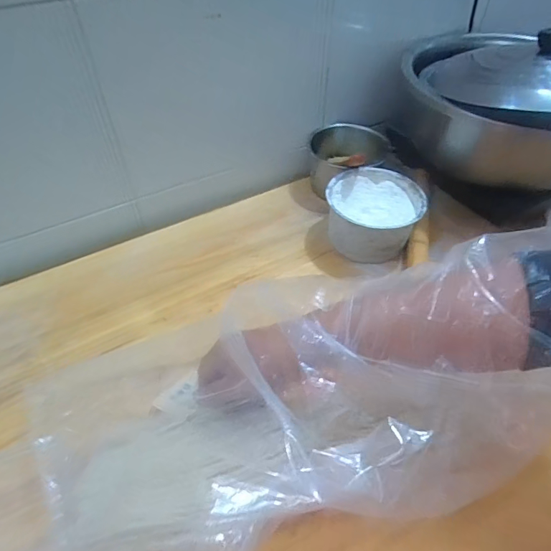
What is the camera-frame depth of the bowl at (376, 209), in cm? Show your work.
Edges: (327, 203), (428, 203)
True size parallel to the image plane ~ 14.6 cm
Apparent size = 428 - 327 = 101 px
Focal length ~ 410 px
Distance = focal length * true size / apparent size = 410 * 14.6 / 101 = 59.3 cm
